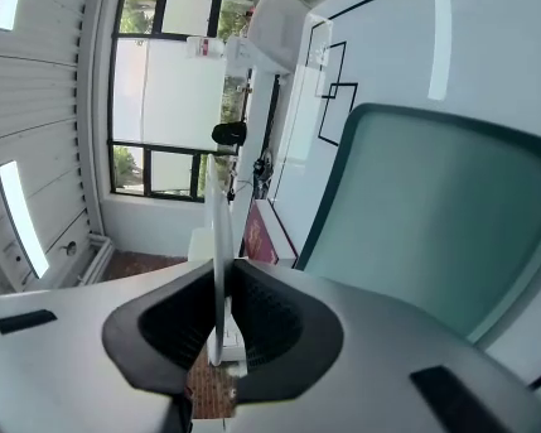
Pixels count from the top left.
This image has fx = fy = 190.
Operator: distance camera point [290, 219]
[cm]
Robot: 43.9cm
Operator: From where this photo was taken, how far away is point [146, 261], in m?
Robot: 3.185m
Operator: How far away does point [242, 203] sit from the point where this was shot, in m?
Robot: 3.255m
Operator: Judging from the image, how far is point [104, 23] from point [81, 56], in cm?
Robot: 56.0cm
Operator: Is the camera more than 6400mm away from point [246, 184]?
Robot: no
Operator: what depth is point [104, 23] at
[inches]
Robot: 41.8in
